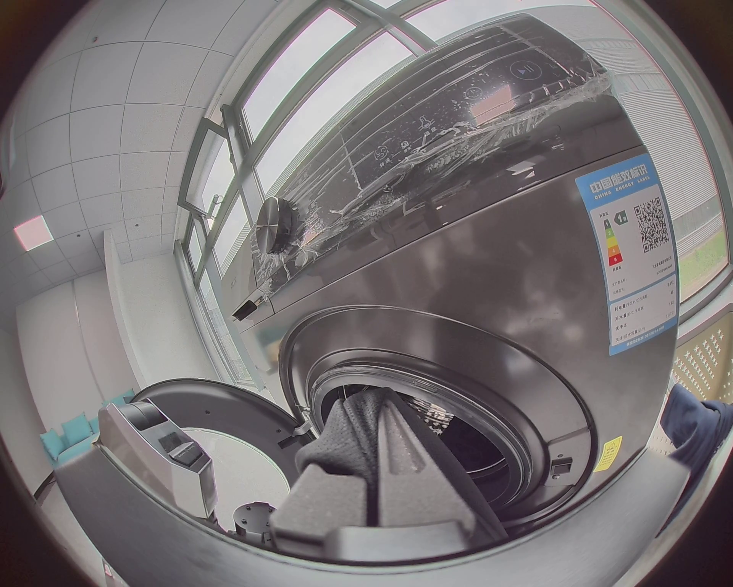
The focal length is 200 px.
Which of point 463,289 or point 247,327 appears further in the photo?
point 247,327

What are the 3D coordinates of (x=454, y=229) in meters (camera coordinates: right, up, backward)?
(0.052, 0.038, -0.108)

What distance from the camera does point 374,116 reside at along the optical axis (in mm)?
112

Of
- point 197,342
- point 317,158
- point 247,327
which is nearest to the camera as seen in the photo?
point 317,158

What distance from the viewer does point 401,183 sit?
0.361 ft

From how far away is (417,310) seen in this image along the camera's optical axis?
139 millimetres

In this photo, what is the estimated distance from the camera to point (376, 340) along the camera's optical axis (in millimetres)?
179

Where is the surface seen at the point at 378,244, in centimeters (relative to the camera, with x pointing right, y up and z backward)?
(0.8, 3.4, -13.7)

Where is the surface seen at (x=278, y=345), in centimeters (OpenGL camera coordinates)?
(-13.2, -7.8, -27.5)

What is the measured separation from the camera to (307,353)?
9.77 inches

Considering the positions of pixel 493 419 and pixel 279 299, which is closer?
pixel 493 419

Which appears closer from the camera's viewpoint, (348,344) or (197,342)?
(348,344)

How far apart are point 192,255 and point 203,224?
3.283 feet

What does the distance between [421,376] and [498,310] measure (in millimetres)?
88

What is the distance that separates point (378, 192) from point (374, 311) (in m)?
0.093

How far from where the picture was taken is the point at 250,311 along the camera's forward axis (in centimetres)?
29.4

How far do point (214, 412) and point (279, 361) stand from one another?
15.2 centimetres

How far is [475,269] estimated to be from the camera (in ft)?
0.357

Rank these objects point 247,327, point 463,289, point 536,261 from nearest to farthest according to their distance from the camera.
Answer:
point 536,261, point 463,289, point 247,327

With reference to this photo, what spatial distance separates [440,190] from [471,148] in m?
0.029

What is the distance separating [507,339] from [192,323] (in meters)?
4.038

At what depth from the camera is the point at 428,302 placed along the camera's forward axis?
0.432 ft

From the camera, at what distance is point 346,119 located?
0.126 m
